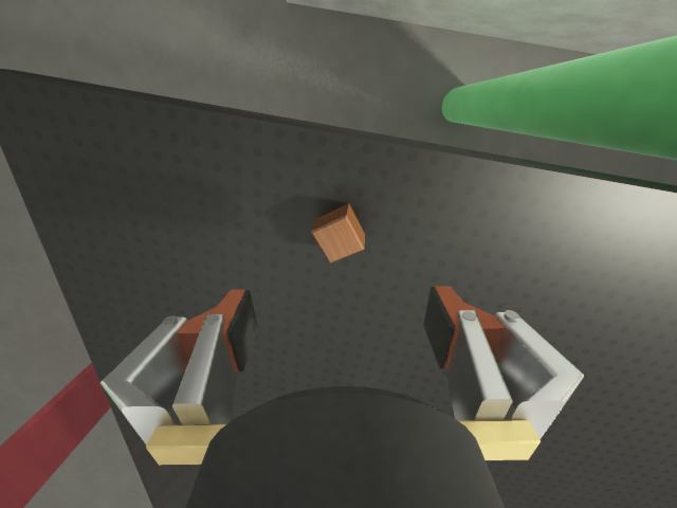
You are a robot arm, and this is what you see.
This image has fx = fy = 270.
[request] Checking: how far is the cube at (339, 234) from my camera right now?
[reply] 171 mm
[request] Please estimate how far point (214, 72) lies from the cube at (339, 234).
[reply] 913 mm
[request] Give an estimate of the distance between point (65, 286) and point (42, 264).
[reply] 1477 mm
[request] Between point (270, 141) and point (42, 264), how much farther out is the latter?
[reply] 1069 mm
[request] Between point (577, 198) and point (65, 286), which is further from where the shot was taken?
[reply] Point (65, 286)
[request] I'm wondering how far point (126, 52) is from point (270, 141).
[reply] 1019 mm
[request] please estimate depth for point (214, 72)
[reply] 815 mm
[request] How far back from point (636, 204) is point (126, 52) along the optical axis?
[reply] 645 mm
